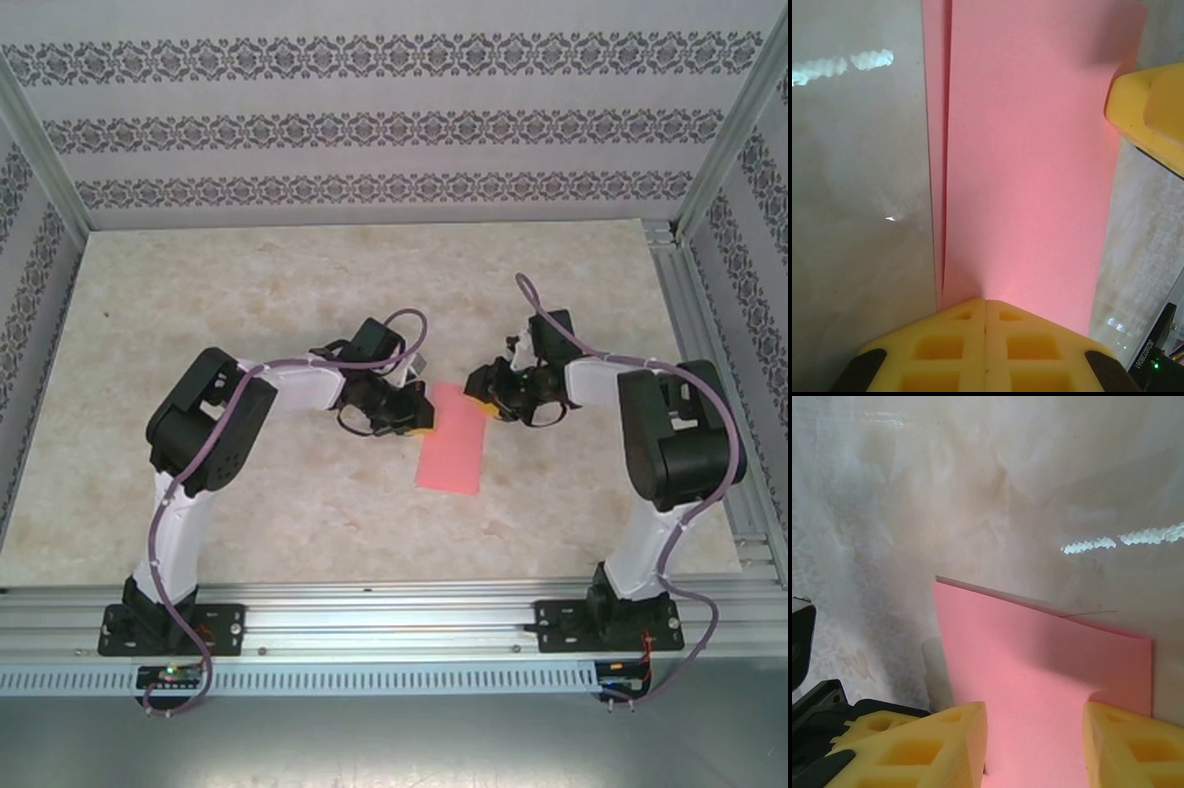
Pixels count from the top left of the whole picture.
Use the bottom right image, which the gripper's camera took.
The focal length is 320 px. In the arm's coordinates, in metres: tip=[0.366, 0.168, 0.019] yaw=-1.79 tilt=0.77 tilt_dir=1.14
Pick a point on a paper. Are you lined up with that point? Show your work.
Paper: pixel (1034, 657)
Going straight down, the gripper lands at: (1056, 703)
Offset right in the image ≈ -0.008 m
Offset up in the image ≈ 0.013 m
Image right, in the arm's axes = (cos(yaw), sin(yaw)) = (cos(-1.79), sin(-1.79)) = (-0.217, -0.976)
Image up, in the arm's axes = (-sin(yaw), cos(yaw)) = (0.976, -0.217)
Move = offset right × image right + offset up × image up = -0.008 × (-0.217, -0.976) + 0.013 × (0.976, -0.217) = (0.014, 0.005) m
New position = tip + move = (0.366, 0.168) + (0.014, 0.005) = (0.380, 0.173) m
Length of the move = √(0.014² + 0.005²) = 0.015 m
Lined up (within 0.02 m)? 0.015 < 0.02, so yes
